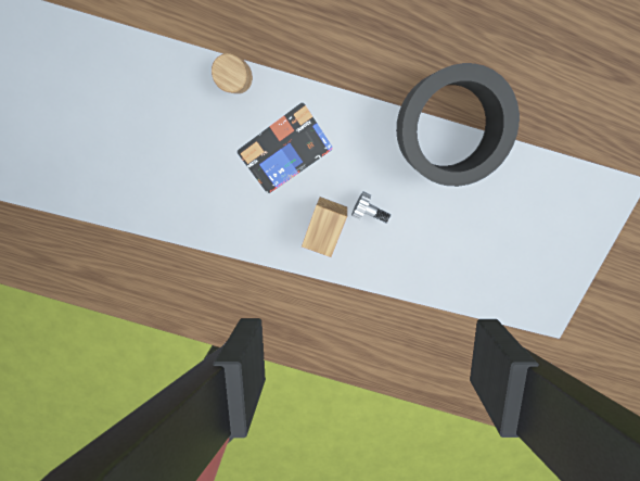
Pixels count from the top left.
> To line the hand up with the cylinder, how far left or right, and how far up or down? Measure in centimeters.
left 10.9 centimetres / up 13.4 centimetres
> For alignment with the card, would you move the gripper left or right?
left
> Should the TCP slide left or right to align with the bolt?
right
> The spot at pixel (226, 302) — left of the gripper or not? Answer yes or no.
yes
> What lateral correction lines the TCP up with the roll of tape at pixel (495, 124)? Measure in centimeters.
right 13.3 centimetres
> For the fingers to point straight at the spot at pixel (114, 32), how much horizontal and vertical travel is needed? Measure in centimeters.
left 22.0 centimetres / up 17.3 centimetres
